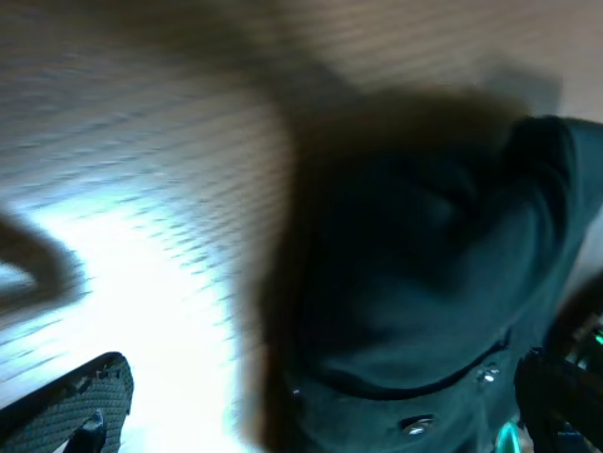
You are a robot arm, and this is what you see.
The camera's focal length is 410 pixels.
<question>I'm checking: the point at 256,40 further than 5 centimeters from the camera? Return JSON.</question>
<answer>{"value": true}</answer>
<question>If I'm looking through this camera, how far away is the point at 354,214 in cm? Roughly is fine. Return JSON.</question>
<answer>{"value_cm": 13}</answer>
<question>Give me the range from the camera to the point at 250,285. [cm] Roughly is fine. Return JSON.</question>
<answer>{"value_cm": 14}</answer>
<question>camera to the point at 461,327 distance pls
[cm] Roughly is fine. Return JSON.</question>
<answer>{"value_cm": 12}</answer>
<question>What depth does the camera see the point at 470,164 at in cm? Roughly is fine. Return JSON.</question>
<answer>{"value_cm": 15}</answer>
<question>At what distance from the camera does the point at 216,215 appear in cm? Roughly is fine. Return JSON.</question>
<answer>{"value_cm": 13}</answer>
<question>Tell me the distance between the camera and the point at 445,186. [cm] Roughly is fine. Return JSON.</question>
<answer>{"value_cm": 13}</answer>
